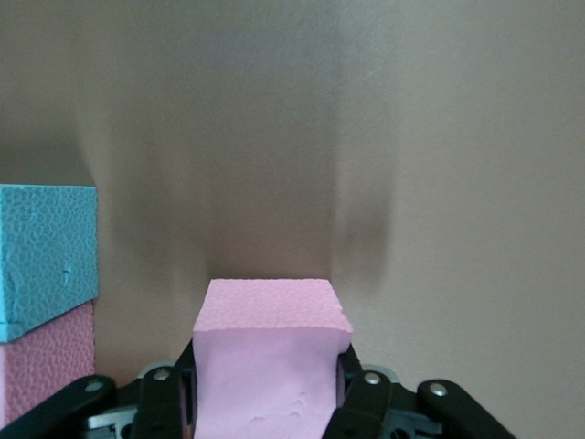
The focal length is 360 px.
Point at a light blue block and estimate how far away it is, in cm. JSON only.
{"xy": [47, 221], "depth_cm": 15.2}
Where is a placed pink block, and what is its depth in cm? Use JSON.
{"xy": [49, 357], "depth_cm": 15.9}
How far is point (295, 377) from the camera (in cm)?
12.6
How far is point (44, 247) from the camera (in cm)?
15.1
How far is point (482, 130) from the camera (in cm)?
17.7
